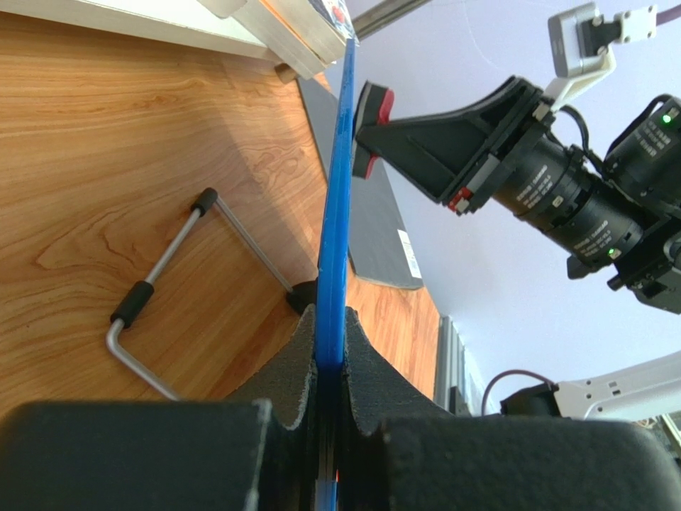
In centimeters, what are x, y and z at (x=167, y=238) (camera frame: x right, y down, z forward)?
(-10.4, -1.0, 27.4)

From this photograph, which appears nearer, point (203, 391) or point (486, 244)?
point (203, 391)

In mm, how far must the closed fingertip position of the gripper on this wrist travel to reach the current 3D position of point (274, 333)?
200

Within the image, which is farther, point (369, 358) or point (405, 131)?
point (405, 131)

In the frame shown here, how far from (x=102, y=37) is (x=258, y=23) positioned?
105 mm

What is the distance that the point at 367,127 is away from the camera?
345 mm

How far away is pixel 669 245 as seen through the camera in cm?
32.9

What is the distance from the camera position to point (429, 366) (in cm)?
67.1

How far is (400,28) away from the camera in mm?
740

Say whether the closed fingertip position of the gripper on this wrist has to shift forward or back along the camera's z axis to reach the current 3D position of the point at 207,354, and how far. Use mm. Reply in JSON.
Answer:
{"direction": "forward", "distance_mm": 118}

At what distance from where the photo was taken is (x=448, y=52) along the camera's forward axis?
0.734 m

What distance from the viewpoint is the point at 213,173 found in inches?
13.59

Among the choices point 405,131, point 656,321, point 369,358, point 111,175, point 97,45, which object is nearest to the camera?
point 369,358

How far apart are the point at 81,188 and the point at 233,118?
20.4cm

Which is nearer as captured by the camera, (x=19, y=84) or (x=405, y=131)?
(x=19, y=84)

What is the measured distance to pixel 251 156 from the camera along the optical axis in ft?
1.350

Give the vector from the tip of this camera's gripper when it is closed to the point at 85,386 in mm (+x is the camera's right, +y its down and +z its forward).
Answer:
(-105, 36, 44)

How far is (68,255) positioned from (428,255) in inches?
27.28

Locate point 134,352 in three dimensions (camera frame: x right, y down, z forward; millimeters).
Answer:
(-101, 47, 221)

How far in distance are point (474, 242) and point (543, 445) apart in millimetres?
814

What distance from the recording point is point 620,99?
2.265ft

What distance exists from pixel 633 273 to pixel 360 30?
1.229ft

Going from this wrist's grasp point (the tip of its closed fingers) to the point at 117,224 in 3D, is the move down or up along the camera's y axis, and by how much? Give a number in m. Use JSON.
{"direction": "up", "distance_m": 0.037}

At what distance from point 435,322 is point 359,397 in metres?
0.744

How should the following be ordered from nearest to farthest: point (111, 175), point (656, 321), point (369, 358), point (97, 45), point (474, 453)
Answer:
point (474, 453) < point (369, 358) < point (111, 175) < point (97, 45) < point (656, 321)

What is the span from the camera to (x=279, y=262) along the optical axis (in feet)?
1.265

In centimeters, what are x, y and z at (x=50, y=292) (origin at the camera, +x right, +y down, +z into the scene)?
(-12.5, 1.6, 19.4)
